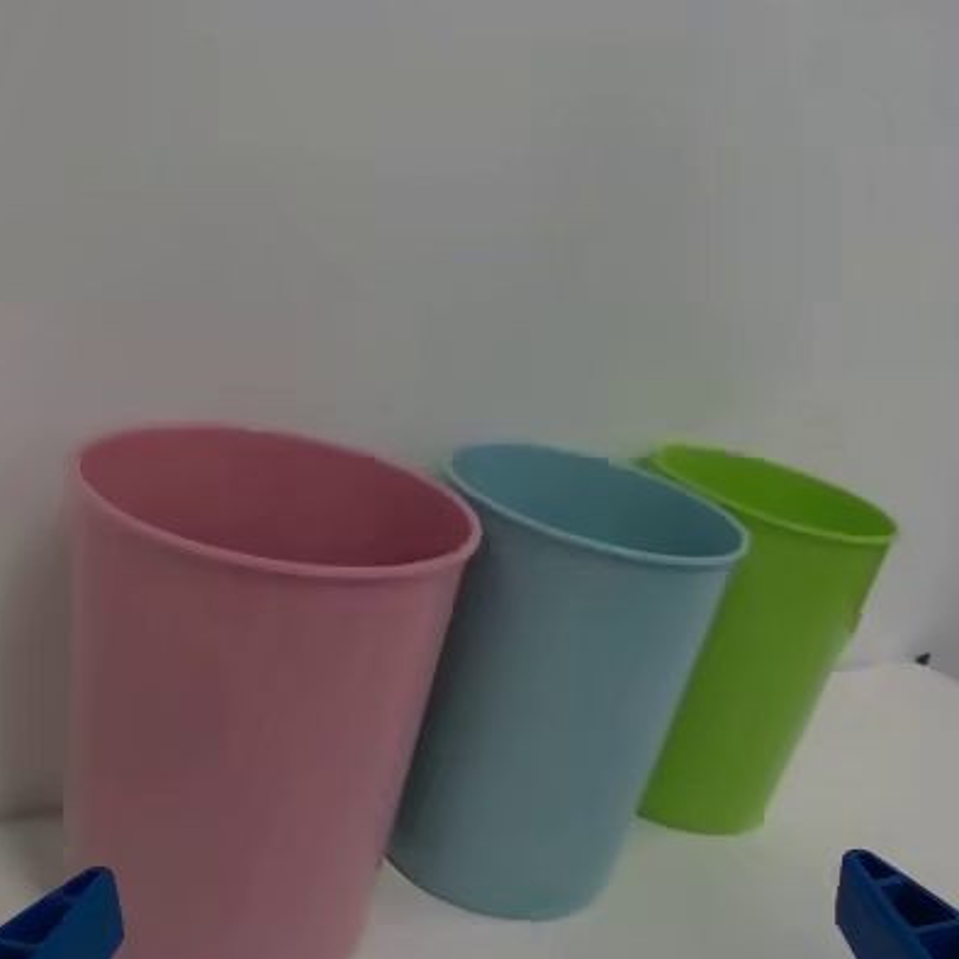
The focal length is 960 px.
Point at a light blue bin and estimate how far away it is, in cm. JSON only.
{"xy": [578, 626], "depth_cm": 44.5}
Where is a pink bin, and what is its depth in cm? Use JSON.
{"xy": [254, 670], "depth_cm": 34.4}
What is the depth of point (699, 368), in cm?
62.5
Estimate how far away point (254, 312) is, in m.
0.444
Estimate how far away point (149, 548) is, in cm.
32.7
